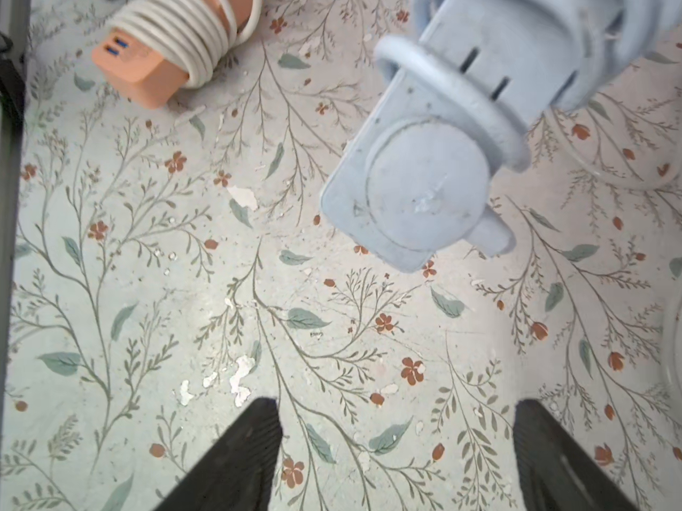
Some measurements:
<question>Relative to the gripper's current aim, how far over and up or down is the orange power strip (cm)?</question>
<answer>Slide 20.9 cm to the left and 6.1 cm up.</answer>
